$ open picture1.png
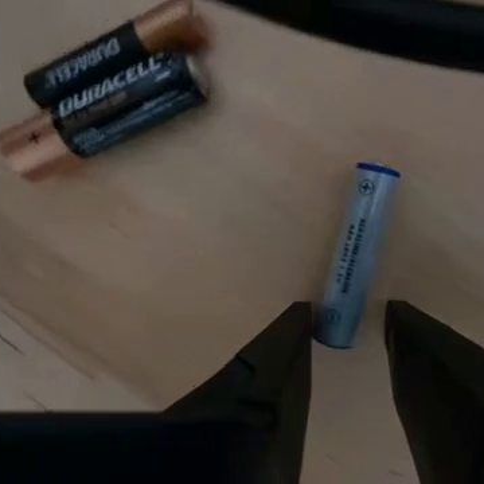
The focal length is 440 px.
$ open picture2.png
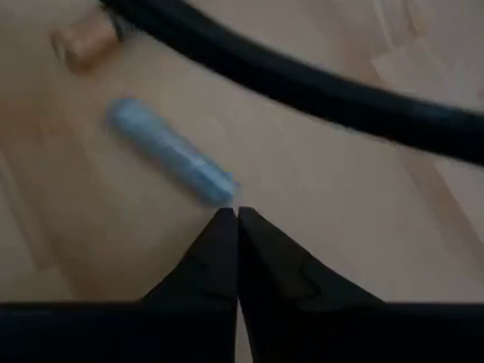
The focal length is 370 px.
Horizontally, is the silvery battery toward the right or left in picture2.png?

left

